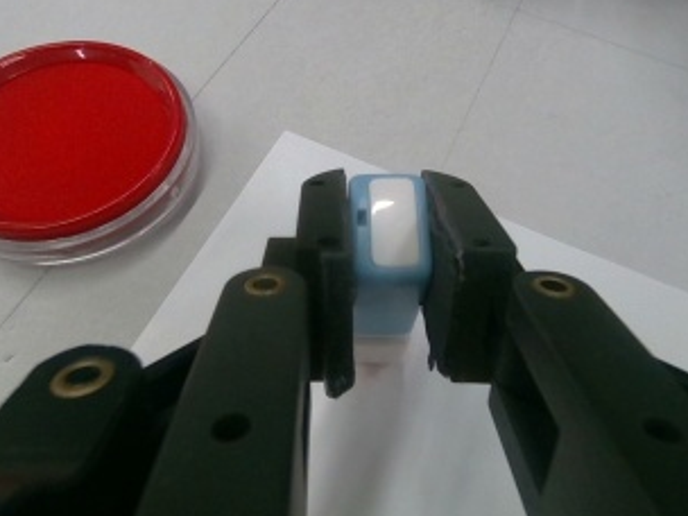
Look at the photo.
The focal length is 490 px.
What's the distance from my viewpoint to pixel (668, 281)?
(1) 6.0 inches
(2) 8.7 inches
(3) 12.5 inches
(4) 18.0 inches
1
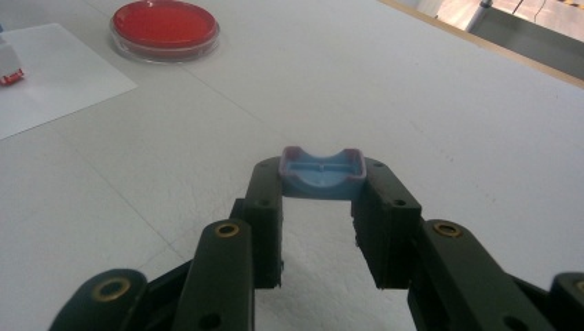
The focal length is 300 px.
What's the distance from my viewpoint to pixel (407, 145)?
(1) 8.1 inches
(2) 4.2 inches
1
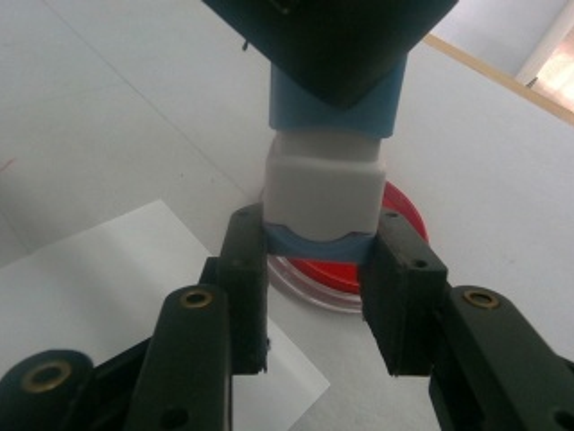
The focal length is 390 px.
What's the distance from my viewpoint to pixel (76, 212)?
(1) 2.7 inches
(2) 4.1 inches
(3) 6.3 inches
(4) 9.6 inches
3
